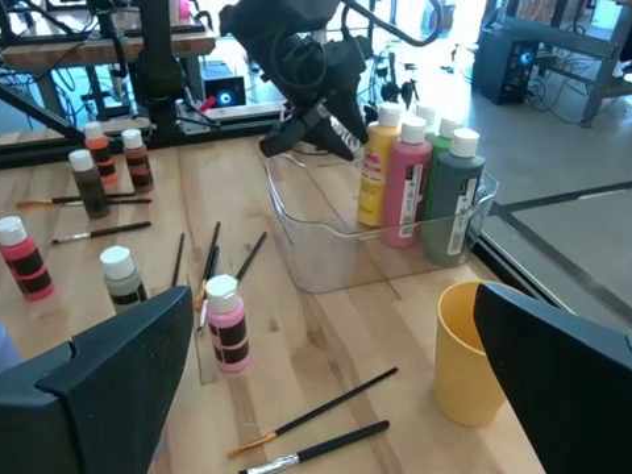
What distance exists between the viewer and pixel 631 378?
0.065m

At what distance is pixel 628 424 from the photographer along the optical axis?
0.216ft

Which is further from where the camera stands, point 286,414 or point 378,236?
point 378,236

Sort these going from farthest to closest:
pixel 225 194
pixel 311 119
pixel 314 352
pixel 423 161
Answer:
pixel 225 194 → pixel 423 161 → pixel 311 119 → pixel 314 352

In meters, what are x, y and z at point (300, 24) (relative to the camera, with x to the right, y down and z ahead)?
(-0.014, -0.199, 0.399)

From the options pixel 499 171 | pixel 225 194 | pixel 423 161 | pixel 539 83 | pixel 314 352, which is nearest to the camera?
pixel 314 352

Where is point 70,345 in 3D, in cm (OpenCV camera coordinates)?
(-4.2, 1.8, 7.1)

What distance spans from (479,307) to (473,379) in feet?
0.810

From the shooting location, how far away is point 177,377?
0.097 metres

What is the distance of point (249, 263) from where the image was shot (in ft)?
1.765

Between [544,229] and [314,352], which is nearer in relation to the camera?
[314,352]

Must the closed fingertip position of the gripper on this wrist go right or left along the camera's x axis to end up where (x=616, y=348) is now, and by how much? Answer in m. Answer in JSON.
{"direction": "right", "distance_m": 0.042}

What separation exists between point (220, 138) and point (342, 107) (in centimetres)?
42.3

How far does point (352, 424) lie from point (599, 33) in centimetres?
367.0

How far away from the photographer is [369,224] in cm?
59.6

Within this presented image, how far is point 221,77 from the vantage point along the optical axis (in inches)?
98.90

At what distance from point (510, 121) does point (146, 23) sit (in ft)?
10.003

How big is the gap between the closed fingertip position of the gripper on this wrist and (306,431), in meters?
0.293

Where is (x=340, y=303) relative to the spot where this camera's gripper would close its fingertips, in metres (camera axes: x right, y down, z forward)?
(0.020, 0.057, 0.377)

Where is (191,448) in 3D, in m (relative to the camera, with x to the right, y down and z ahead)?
(-0.103, 0.174, 0.349)

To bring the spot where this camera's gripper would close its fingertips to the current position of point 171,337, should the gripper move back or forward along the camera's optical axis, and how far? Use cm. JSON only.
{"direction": "back", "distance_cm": 1.8}

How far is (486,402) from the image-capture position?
34.0 centimetres

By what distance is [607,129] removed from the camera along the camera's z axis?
9.954ft

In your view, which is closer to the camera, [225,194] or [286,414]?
[286,414]

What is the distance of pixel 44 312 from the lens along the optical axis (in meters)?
0.470

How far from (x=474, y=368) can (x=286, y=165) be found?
0.531 metres

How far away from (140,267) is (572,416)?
1.739ft
